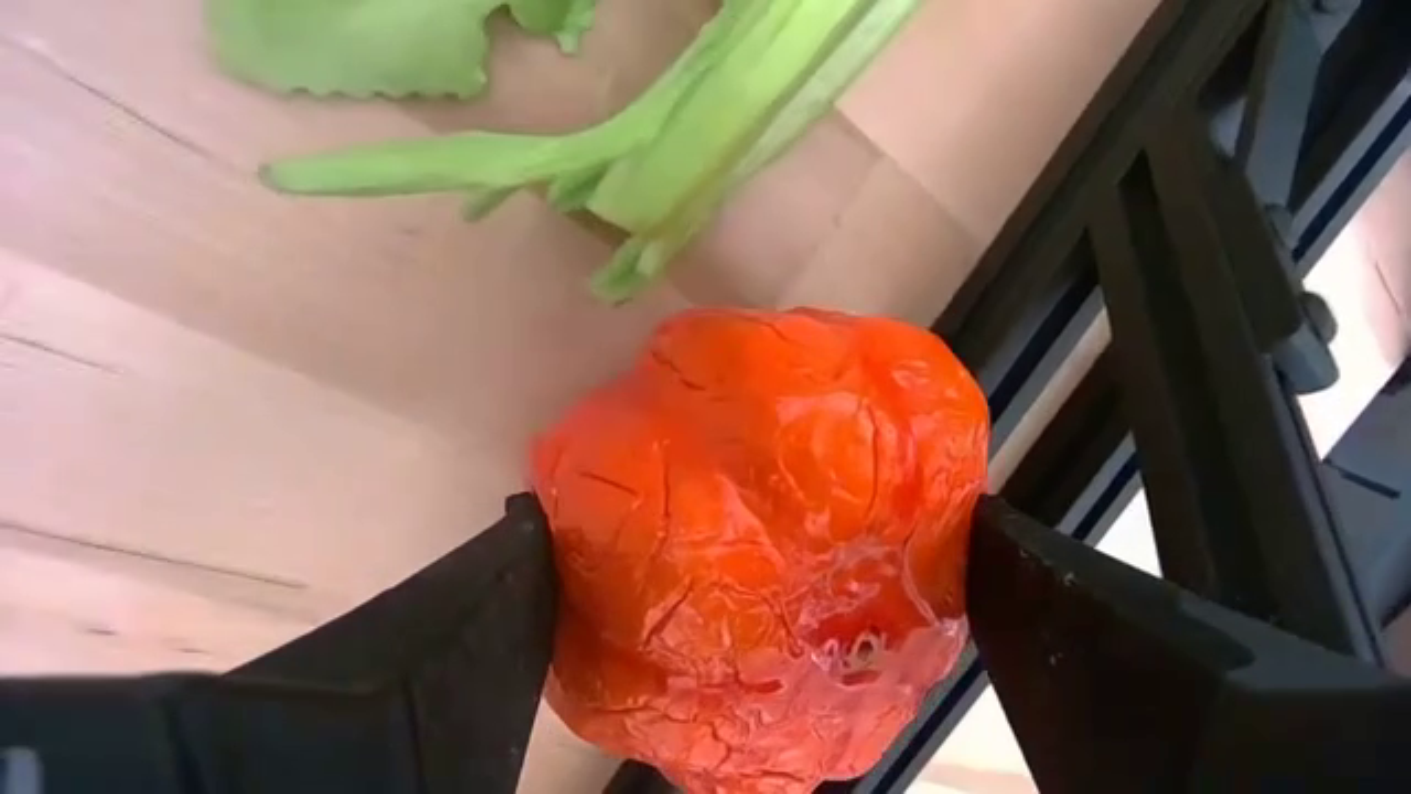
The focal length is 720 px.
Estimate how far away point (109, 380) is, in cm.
11.1
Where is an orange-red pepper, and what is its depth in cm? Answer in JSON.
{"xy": [761, 475], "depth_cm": 8.7}
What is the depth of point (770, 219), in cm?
14.1
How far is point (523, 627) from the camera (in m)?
0.08
